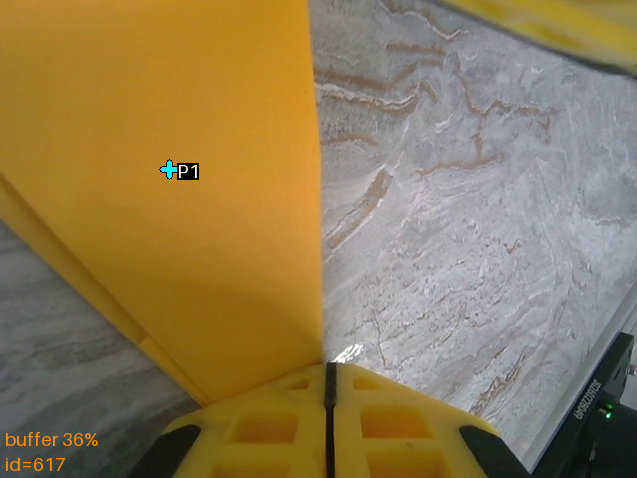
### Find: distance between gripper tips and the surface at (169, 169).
2.4 inches

